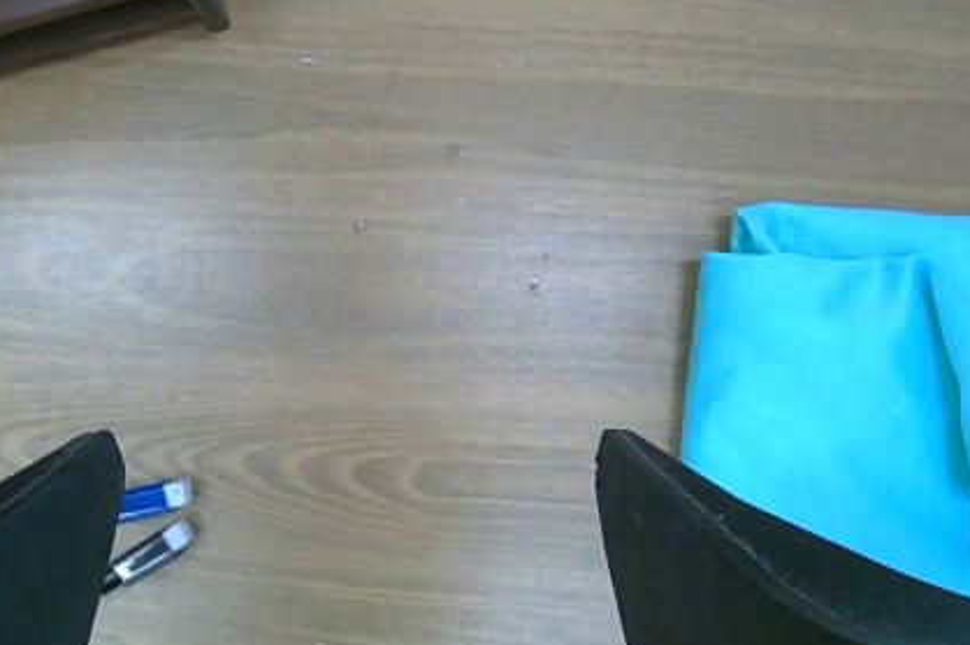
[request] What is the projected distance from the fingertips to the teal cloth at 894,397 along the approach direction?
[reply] Approximately 4.1 inches.
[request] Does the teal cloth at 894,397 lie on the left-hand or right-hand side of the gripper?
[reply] Right!
